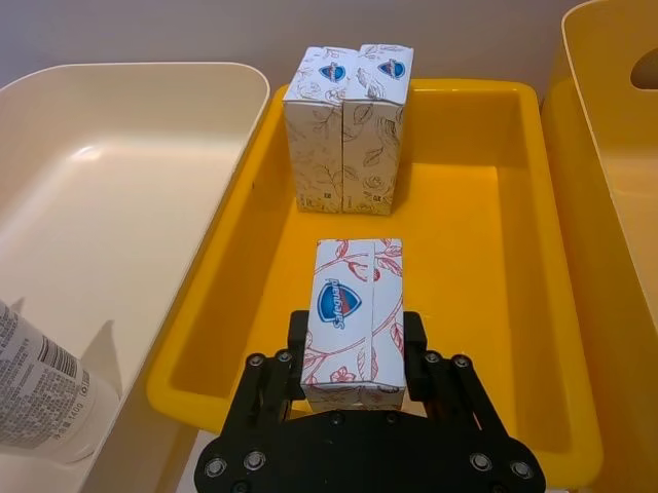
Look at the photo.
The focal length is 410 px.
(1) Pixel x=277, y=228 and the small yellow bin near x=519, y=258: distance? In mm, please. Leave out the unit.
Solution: 159
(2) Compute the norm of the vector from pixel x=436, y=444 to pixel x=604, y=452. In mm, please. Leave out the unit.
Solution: 79
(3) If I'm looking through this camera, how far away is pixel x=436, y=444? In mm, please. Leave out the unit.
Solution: 114
